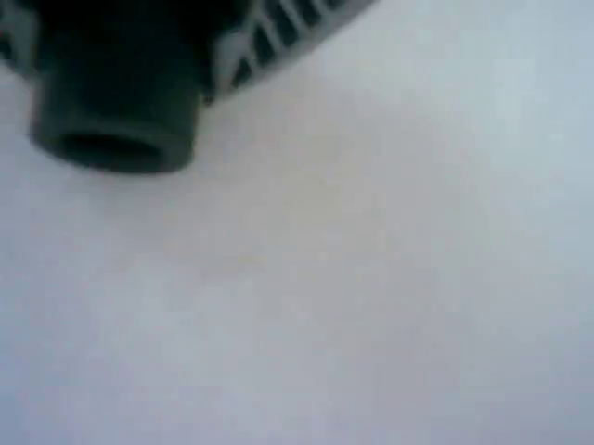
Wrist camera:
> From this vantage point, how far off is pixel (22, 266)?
Around 15.8 cm.
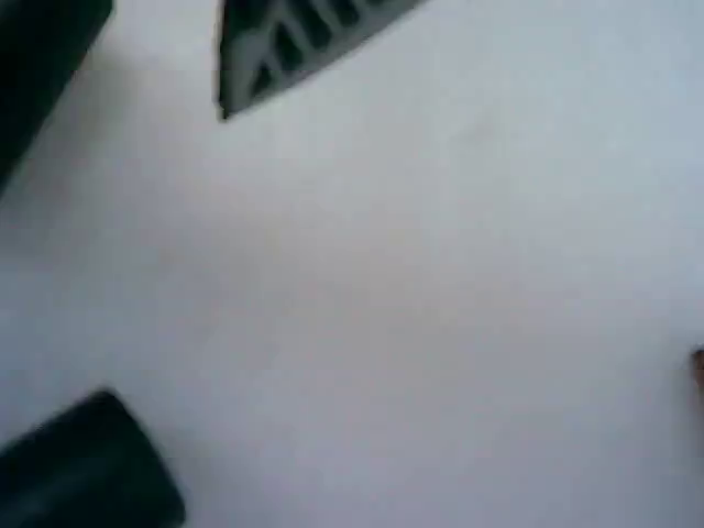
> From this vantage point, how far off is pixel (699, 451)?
Around 17.0 cm.
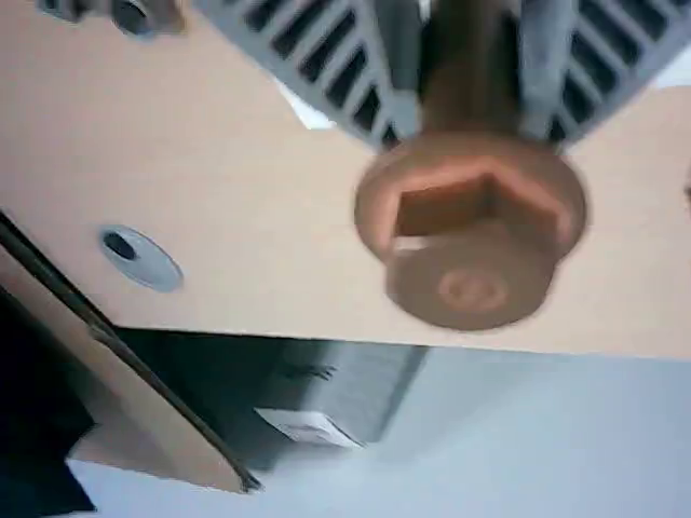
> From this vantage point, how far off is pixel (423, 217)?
Around 6.5 cm.
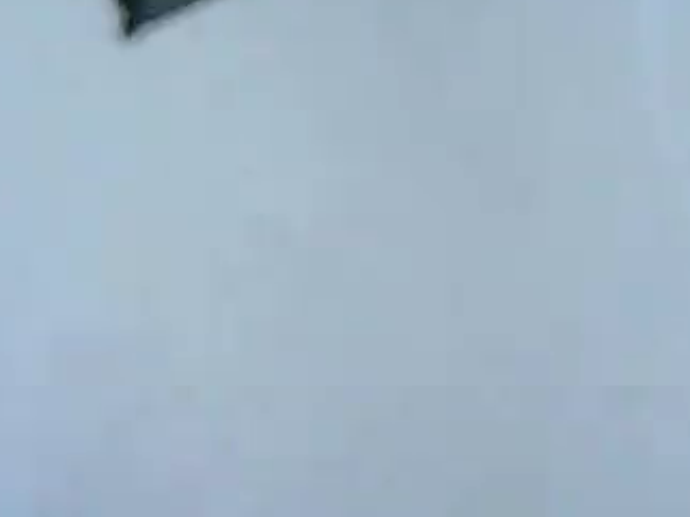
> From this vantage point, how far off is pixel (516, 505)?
Around 27.3 cm.
